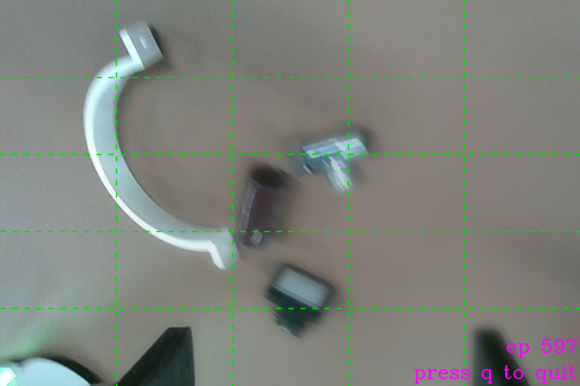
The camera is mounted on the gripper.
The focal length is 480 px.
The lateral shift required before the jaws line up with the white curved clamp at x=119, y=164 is 201 mm to the left.
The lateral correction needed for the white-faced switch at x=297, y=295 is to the left.
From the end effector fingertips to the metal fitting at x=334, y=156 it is 183 mm.
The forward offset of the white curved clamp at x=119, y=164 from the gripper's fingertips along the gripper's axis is 252 mm.
